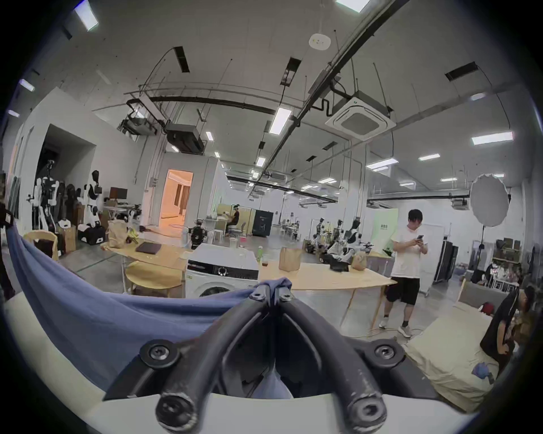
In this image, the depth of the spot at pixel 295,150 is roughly 8.10 meters.
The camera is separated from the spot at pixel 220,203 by 7.57 meters.
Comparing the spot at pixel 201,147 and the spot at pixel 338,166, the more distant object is the spot at pixel 338,166.
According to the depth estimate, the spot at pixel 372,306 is 2.24 meters from the camera.
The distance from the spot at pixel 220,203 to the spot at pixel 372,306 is 7.21 meters.
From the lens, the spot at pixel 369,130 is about 2.45 meters away.
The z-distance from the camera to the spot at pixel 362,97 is 1.83 meters.
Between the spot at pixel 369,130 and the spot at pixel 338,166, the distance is 4.48 meters.
